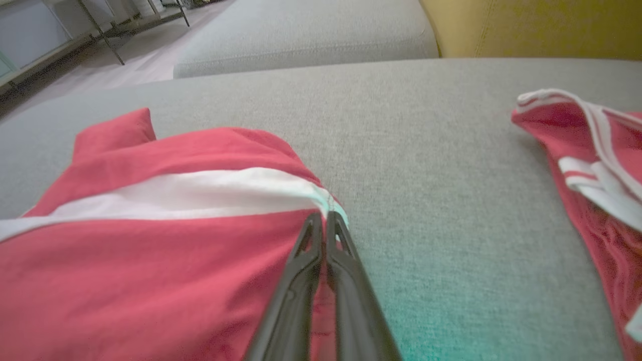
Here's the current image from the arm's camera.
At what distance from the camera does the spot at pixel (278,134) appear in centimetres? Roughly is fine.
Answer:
20
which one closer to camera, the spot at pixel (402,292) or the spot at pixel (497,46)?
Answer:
spot at pixel (402,292)
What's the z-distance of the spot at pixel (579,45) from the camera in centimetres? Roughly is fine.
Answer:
34
